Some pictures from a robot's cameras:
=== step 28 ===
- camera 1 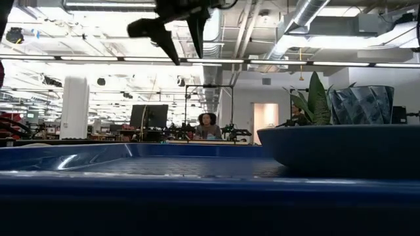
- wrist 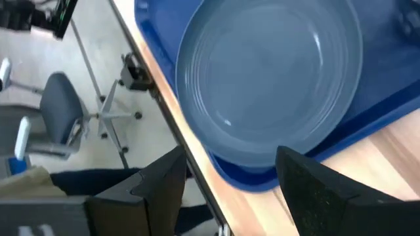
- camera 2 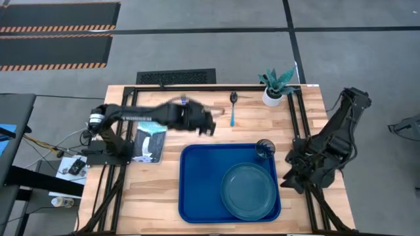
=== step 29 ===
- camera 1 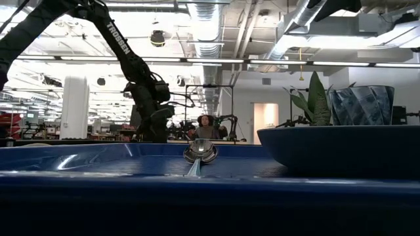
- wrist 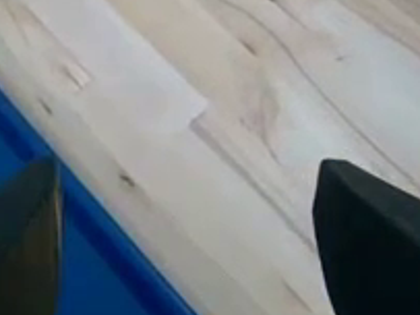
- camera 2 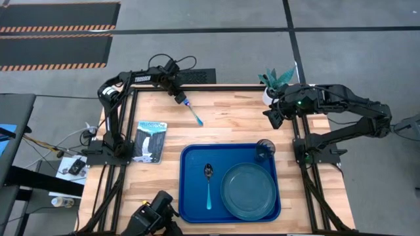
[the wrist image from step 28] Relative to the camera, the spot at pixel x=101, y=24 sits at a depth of 2433 mm.
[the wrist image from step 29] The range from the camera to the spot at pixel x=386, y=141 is 429 mm.
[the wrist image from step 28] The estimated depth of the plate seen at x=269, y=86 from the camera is 293 mm.
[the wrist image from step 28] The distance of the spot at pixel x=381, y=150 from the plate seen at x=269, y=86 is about 146 mm.
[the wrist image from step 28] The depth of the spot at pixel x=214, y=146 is 327 mm.
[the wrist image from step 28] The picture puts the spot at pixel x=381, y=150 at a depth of 223 mm.
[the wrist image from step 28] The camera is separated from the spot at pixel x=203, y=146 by 335 mm.
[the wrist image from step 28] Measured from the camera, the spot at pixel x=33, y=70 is 3672 mm away.
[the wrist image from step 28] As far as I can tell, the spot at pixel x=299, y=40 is 266 mm from the camera.
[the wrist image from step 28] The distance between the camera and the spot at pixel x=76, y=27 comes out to 2805 mm.
